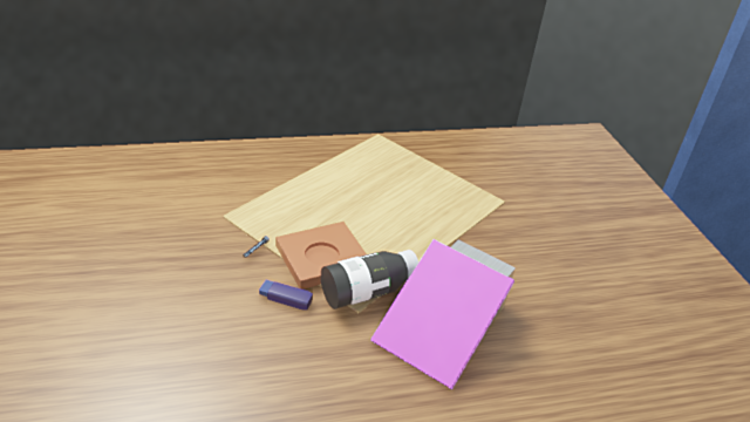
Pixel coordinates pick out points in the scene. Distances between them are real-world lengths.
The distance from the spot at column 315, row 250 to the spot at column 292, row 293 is 2.8 inches.
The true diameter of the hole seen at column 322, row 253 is 1.4 inches.
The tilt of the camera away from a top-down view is 53 deg.
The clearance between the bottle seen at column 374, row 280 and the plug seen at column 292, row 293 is 0.4 inches.
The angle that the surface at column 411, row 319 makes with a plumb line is 57 deg.
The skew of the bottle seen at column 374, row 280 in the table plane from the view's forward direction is 59 deg.
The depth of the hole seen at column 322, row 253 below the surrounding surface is 0.2 inches.
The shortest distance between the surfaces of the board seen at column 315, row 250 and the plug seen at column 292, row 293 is 0.2 inches.
